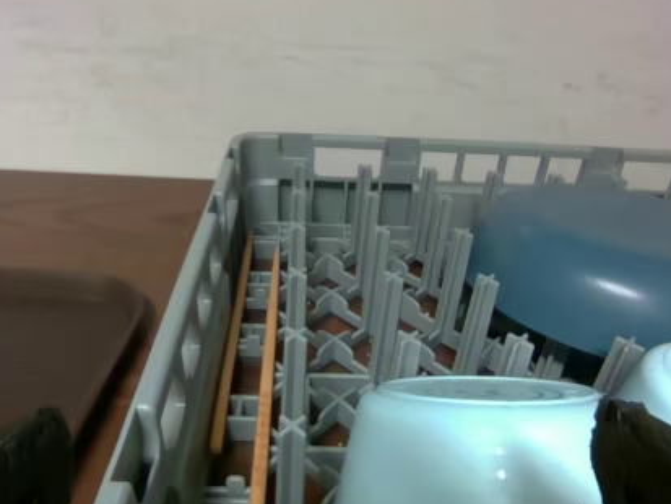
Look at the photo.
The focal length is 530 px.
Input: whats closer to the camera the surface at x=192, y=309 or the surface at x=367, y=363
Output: the surface at x=192, y=309
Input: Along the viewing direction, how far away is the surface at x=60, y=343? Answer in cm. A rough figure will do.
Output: 36 centimetres
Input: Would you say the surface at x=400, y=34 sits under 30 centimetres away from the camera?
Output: no
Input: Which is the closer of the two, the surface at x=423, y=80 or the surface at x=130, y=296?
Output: the surface at x=130, y=296
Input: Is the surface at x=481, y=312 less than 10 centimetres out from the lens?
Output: no
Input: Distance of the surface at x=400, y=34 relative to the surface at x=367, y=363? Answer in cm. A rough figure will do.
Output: 36 centimetres
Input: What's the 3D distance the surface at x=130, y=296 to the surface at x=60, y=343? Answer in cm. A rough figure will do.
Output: 6 centimetres
